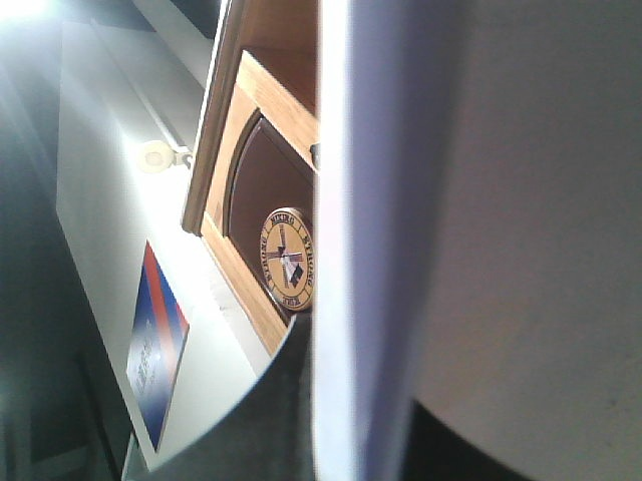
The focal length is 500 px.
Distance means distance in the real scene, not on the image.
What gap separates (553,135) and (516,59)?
53 millimetres

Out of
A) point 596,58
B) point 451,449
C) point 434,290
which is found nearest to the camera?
point 451,449

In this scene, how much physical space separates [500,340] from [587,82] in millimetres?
181

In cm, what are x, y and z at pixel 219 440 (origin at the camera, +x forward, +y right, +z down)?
(6.8, -1.4, 3.0)

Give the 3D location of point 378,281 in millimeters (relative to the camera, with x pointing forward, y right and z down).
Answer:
(81, 9, 10)

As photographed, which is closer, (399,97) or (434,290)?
(399,97)

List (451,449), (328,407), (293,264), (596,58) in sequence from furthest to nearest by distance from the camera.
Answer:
(293,264), (596,58), (328,407), (451,449)

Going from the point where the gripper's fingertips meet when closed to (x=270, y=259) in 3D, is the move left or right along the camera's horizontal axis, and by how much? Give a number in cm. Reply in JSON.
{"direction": "left", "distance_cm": 8.2}

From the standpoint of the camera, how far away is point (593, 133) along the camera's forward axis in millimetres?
315

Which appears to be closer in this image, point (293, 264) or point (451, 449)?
point (451, 449)

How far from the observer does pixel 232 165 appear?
0.862 m

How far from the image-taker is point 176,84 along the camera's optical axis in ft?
4.799

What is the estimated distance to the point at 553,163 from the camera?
324 millimetres

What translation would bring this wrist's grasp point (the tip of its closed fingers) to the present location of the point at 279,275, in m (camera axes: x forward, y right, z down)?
(0.644, -0.067, 0.053)

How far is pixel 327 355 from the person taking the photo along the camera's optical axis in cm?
9.8

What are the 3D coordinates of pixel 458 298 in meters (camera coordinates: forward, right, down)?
(0.365, 0.100, 0.056)

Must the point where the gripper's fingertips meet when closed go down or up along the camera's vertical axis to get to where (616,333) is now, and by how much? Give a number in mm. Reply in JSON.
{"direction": "down", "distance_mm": 47}

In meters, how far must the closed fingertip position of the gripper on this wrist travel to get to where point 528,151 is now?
0.256

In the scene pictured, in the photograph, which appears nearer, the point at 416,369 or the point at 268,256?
the point at 416,369

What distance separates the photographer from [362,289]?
7.2 centimetres

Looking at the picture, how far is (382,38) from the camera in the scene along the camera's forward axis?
62mm

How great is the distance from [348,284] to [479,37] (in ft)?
0.992

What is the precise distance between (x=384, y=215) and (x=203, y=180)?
2.902 ft

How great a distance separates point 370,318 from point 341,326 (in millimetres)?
28

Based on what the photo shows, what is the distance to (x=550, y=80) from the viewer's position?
30.7cm

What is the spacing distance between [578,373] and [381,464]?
1.136 feet

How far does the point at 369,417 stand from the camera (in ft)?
0.245
